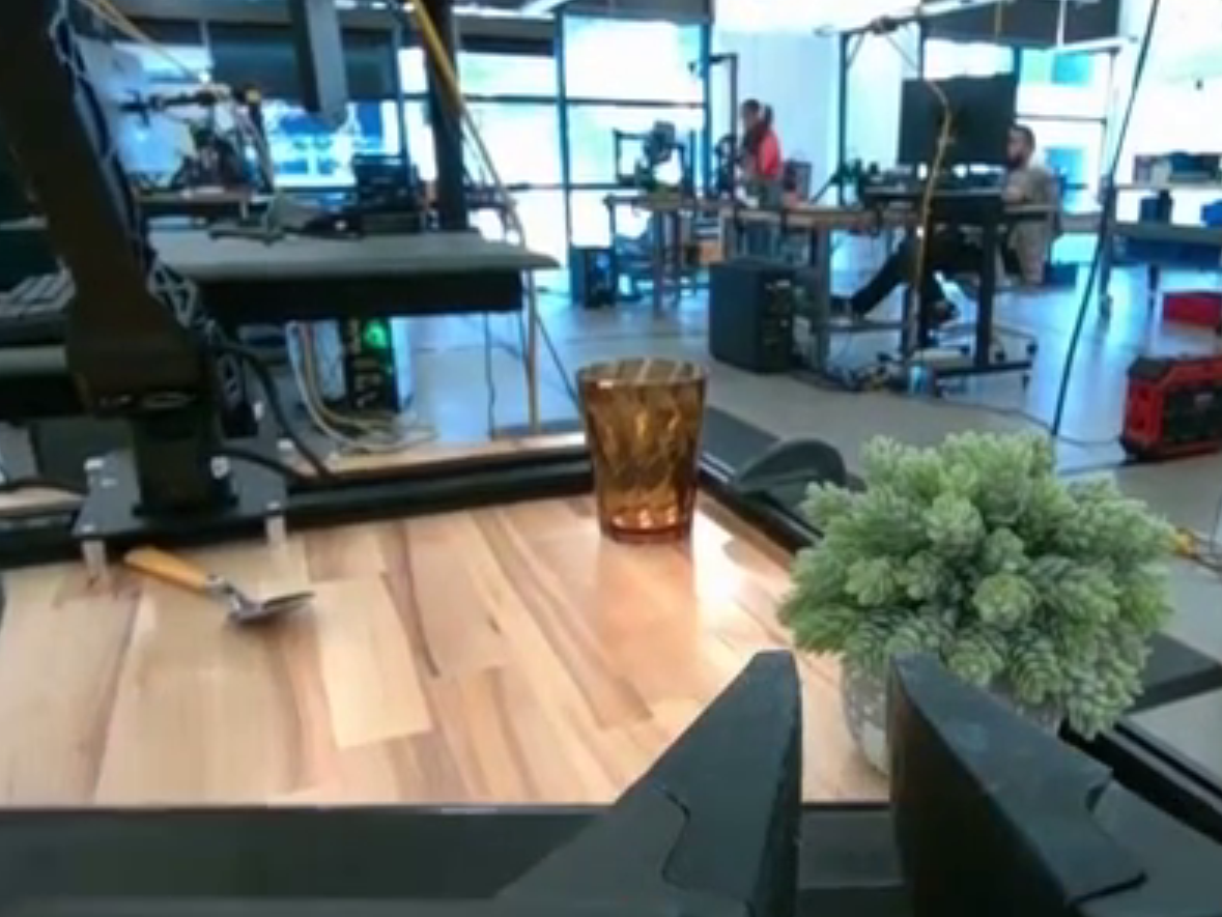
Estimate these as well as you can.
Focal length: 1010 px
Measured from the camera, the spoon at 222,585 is 23.8 inches away.
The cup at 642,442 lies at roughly 26.6 inches from the camera.
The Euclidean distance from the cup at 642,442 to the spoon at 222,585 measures 10.7 inches.
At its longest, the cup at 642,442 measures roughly 4.9 inches.
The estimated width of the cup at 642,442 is 2.9 inches.
